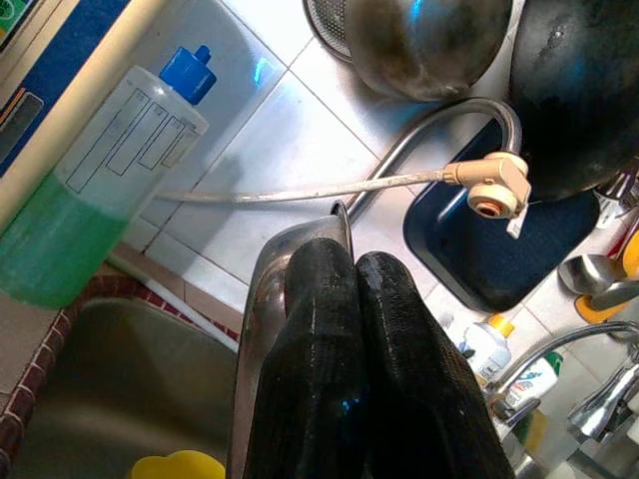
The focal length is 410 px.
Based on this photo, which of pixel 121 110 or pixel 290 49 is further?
pixel 290 49

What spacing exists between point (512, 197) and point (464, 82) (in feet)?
0.471

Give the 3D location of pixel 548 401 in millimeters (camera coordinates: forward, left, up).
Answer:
(693, -397, -273)

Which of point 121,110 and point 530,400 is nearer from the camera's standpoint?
point 121,110

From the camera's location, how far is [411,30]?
0.353 m

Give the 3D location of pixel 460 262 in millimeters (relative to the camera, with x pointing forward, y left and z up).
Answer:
(539, -189, -25)

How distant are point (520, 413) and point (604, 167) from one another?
43.5 centimetres

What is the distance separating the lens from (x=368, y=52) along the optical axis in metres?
0.380

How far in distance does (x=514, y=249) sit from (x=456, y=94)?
246 millimetres

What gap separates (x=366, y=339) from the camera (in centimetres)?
6.9

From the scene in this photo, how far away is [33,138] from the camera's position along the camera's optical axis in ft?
0.773

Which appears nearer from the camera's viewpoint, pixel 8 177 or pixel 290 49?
pixel 8 177

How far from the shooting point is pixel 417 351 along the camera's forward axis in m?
0.063

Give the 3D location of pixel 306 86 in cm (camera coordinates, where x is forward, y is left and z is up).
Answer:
(45.4, 1.7, 18.0)

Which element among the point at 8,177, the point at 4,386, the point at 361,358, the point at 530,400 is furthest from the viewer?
the point at 530,400

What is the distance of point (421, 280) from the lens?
1.994 feet

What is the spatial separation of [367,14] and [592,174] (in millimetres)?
308

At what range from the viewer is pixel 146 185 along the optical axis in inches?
10.46

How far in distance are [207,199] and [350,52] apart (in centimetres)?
21.9

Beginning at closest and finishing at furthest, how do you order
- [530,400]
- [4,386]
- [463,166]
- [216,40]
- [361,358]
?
[361,358], [4,386], [463,166], [216,40], [530,400]

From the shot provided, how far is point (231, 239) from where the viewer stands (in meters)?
0.481

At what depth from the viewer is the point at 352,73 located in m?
0.466

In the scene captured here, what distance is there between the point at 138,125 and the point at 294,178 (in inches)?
9.91
